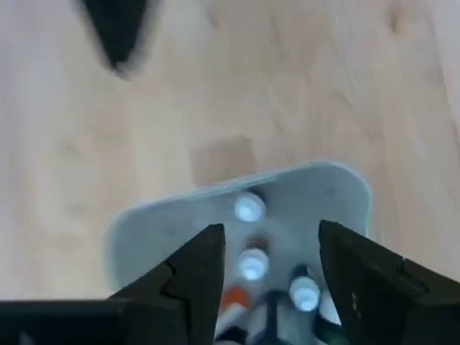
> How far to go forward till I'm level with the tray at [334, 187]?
10.0 cm
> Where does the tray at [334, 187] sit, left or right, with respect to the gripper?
right
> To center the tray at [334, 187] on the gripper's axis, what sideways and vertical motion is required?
5.3 cm right, 2.4 cm down
